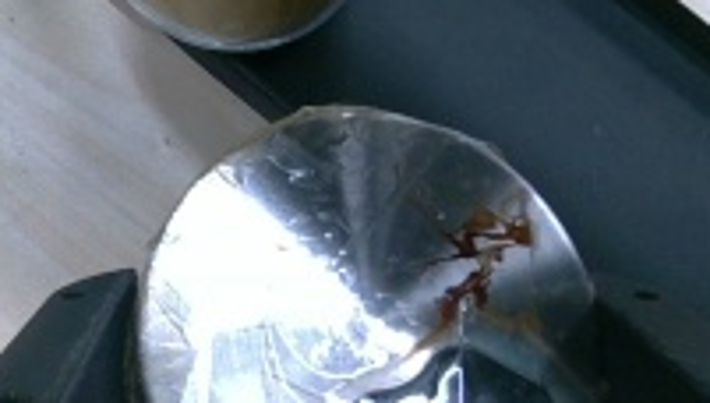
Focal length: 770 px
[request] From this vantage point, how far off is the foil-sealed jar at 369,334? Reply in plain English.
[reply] 8.5 centimeters.
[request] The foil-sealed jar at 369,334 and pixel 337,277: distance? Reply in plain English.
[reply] About 0.7 centimeters.
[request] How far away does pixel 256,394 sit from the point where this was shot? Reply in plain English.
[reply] It's roughly 8.2 centimeters from the lens.
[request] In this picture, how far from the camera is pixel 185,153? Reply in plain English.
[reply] 17.4 centimeters, roughly.
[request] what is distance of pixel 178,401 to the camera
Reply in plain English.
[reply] About 8.1 centimeters from the camera.
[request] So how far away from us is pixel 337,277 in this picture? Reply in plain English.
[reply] It's roughly 8.7 centimeters from the lens.
